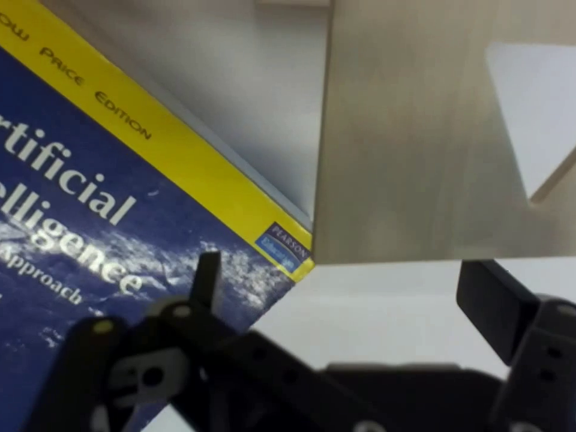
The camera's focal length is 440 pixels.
Figure out whether pixel (162, 279) or the lid located at (408, 198) is nearer the camera. Reply in plain English.

Of the lid located at (408, 198) and pixel (162, 279), the shallower in depth is the lid located at (408, 198).

Ranking pixel (111, 221) and pixel (302, 156) by distance from the camera, which comes out farther? Reply in plain English.

Seen from the camera, of pixel (111, 221) and pixel (302, 156) the further one is pixel (302, 156).

Determine whether pixel (105, 326) or pixel (480, 309) is closer to the camera. Reply in plain English.

Of pixel (105, 326) and pixel (480, 309), the shallower in depth is pixel (105, 326).

Say the depth of pixel (413, 332). In millimeters, please. Roughly is fine. Reply in plain English.

The camera sees pixel (413, 332) at a depth of 287 millimetres.

Calculate the distance from the lid located at (408, 198) to pixel (366, 73). In millimeters, please. Roughly is fine. Reply in plain English.

The straight-line distance between the lid located at (408, 198) and pixel (366, 73) is 38 millimetres.

